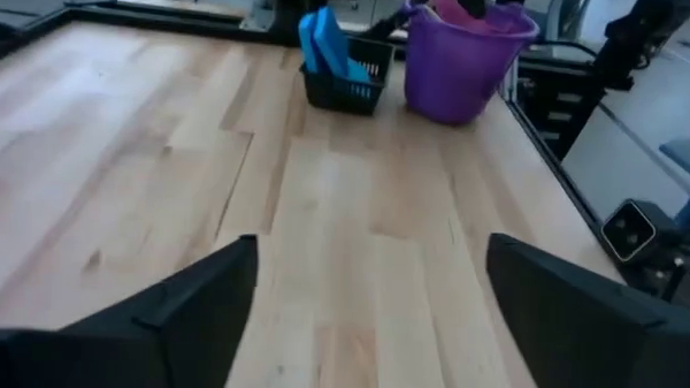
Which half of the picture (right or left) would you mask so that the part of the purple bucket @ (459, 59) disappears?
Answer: Right
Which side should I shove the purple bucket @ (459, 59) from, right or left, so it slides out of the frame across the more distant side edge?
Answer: Right
